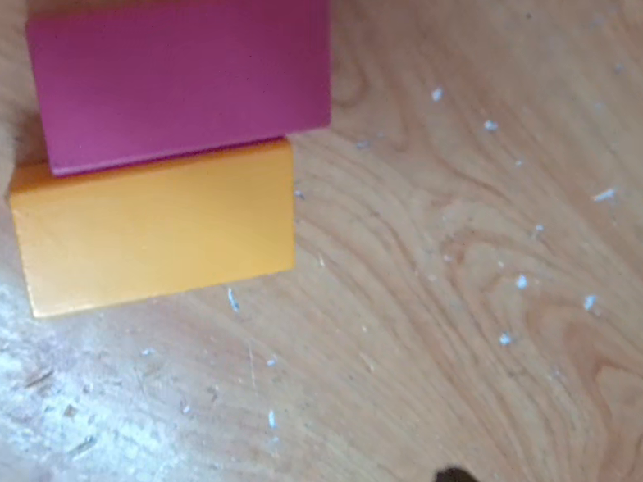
* **camera-nearest of the spot at (x=20, y=58) and the spot at (x=443, y=368):** The spot at (x=20, y=58)
* **which farther the spot at (x=533, y=251) vs the spot at (x=281, y=130):** The spot at (x=533, y=251)
* **closest between the spot at (x=281, y=401) and the spot at (x=103, y=352):** The spot at (x=103, y=352)
* **measured distance the spot at (x=533, y=251) to the spot at (x=564, y=244):** 1.0 centimeters
* **depth to the spot at (x=564, y=244):** 18.6 centimeters
* **the spot at (x=443, y=368) to the spot at (x=281, y=130) straight line:** 9.7 centimeters
* **the spot at (x=281, y=401) to the spot at (x=103, y=352) straight line:** 5.4 centimeters
